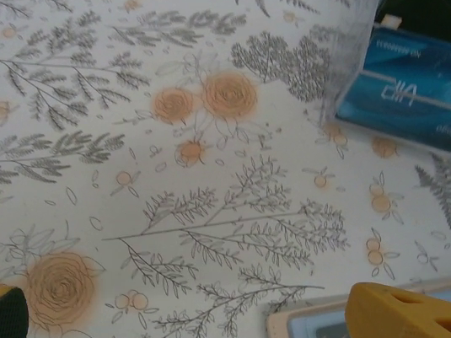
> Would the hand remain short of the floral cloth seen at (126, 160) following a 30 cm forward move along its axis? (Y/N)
N
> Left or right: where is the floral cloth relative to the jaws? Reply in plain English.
To reach the floral cloth, the hand has to go left.
